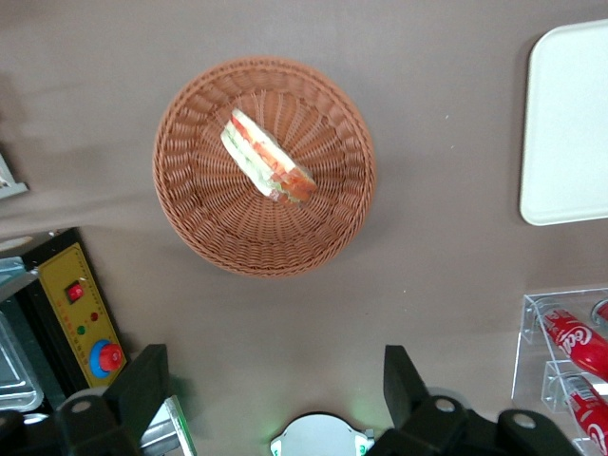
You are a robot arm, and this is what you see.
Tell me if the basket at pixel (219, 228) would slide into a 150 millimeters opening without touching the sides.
no
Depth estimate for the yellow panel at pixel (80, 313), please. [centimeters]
Roughly 54.6 centimeters.
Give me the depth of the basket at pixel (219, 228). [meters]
Roughly 0.553 meters.
